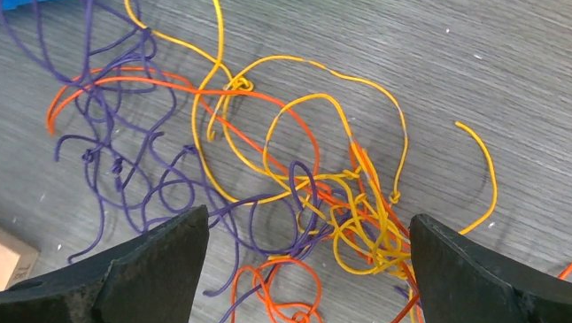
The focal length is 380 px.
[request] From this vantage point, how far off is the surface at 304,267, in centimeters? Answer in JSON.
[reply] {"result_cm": 20.9}
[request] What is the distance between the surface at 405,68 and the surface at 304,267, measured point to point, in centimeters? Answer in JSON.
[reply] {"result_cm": 12.3}
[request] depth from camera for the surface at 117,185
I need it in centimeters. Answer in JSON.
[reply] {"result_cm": 23.5}
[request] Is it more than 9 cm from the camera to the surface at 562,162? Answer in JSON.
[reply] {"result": true}
